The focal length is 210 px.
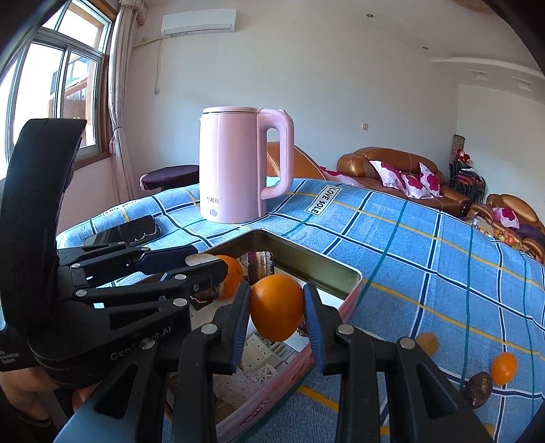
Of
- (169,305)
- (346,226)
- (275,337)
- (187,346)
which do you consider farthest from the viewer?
(346,226)

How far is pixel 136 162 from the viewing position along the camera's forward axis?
6.005ft

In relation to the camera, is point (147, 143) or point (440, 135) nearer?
point (147, 143)

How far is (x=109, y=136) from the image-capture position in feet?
4.347

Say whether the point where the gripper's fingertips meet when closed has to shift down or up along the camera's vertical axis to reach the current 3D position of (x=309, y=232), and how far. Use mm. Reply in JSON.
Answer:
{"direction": "up", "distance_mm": 39}

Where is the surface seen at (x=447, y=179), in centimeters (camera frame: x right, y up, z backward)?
(326.3, 105.3, -285.9)

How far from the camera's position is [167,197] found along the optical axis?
41.7cm

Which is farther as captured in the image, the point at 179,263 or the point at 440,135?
the point at 440,135

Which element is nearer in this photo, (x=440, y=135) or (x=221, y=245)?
(x=221, y=245)

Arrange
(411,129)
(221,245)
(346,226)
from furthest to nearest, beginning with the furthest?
(411,129)
(346,226)
(221,245)

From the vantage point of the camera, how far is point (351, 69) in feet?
6.192

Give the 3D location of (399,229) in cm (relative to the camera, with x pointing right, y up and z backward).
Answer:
(21.6, 0.8, -31.8)

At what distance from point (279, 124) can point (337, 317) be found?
0.323 m

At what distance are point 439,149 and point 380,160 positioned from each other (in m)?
1.838

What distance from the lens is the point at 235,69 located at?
1.666m

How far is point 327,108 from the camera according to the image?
6.859ft

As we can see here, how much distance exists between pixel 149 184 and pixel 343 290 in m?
1.804

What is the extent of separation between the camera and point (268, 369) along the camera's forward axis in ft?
0.478

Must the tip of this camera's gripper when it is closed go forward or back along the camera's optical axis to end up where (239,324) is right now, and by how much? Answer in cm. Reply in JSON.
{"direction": "back", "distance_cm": 4.5}

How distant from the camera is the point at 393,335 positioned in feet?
0.555

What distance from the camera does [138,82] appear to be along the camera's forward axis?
141.3cm

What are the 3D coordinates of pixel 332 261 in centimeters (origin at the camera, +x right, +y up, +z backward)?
(5.9, -2.8, -20.9)

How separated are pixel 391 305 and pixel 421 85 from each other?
12.655ft

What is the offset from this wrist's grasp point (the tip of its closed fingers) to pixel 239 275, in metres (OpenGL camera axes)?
(-0.038, -0.006, -0.085)

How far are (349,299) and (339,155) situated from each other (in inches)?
101.31

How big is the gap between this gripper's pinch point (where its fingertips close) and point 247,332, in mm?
79

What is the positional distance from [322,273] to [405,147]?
3.305 meters
